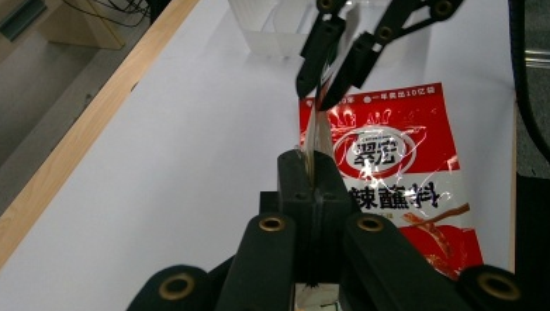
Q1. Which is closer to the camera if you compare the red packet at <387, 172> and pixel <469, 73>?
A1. red packet at <387, 172>

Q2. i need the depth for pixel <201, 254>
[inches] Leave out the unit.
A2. 12.3

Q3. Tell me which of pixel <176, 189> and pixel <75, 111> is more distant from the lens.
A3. pixel <75, 111>

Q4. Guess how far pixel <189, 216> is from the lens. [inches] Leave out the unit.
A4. 13.2

